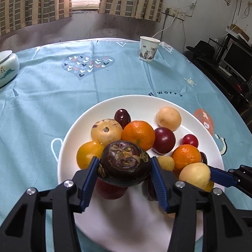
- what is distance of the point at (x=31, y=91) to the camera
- 9.8 inches from the camera.
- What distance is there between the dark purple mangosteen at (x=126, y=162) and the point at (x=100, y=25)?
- Best guess: 41.3 inches.
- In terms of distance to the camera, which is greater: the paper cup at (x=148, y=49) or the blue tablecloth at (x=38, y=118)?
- The paper cup is deeper.
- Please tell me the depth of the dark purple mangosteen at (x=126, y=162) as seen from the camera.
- Somewhere near 4.1 inches.
